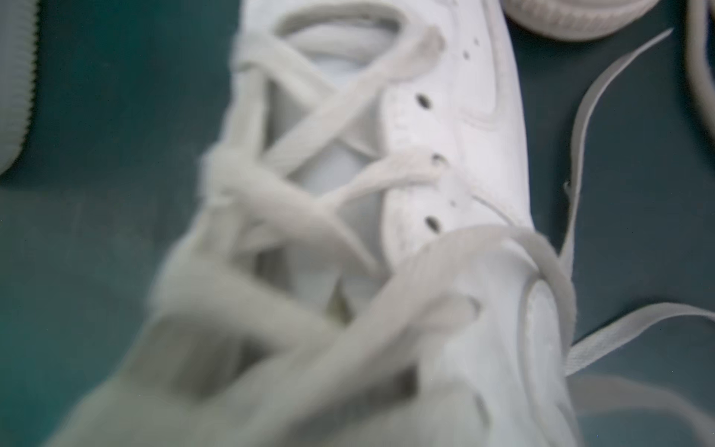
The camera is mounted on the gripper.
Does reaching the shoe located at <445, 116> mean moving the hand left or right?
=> right
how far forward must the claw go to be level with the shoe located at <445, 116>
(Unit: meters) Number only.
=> 0.008
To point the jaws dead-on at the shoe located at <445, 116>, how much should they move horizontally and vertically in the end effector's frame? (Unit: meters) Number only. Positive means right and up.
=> [0.022, 0.081]
